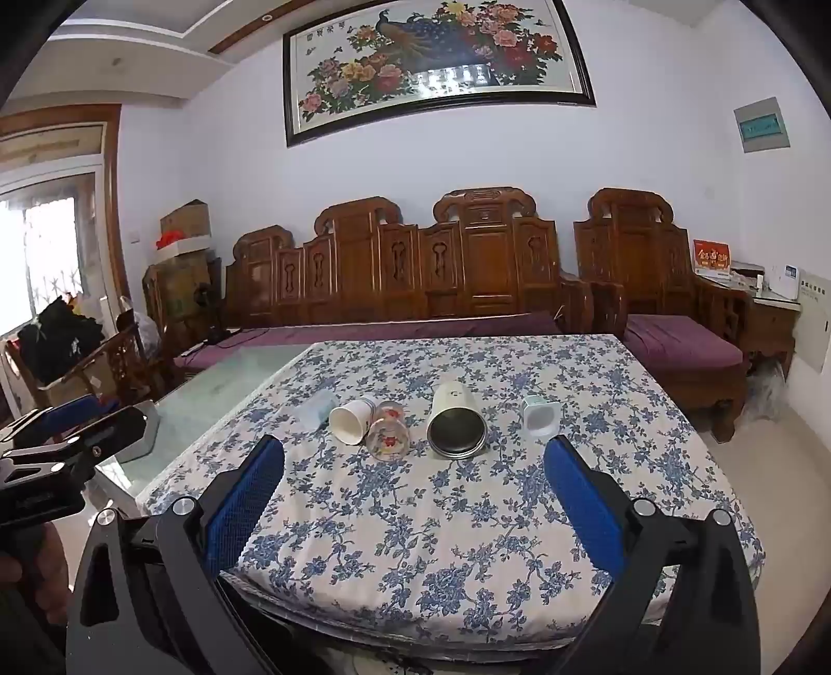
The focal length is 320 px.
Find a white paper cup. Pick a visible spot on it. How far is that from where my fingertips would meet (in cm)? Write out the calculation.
Where the fingertips would meet: at (416, 438), depth ≈ 12.9 cm
White paper cup: at (350, 420), depth ≈ 52.3 cm
Forward = object depth − fingertip depth = 52.3 − 12.9 = 39.4 cm
Right of the fingertips ≈ -10.7 cm
Down from the fingertips ≈ 8.3 cm
Total distance = √(forward² + right² + down²) = √(39.4² + (-10.7)² + 8.3²) = 41.7 cm
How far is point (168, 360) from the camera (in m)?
1.541
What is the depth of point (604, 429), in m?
0.468
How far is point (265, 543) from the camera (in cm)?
33.1
